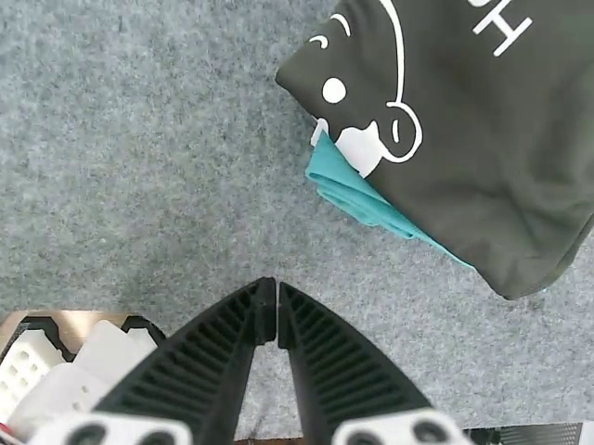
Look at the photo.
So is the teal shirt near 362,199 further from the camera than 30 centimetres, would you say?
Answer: No.
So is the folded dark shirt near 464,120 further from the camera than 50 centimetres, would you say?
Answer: No.
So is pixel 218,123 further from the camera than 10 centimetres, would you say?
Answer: Yes.
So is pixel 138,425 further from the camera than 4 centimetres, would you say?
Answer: Yes.
